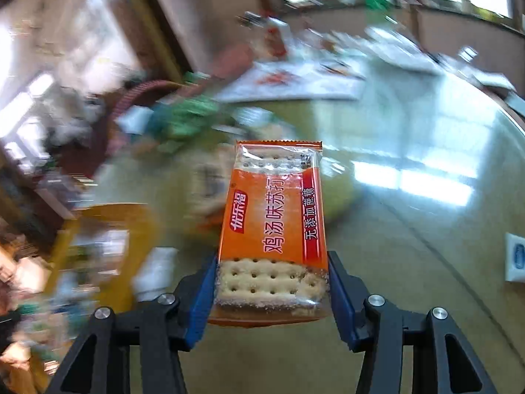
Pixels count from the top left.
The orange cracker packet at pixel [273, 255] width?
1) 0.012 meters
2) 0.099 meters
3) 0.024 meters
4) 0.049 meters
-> 4
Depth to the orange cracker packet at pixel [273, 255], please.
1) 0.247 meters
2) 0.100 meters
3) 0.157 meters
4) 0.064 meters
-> 2
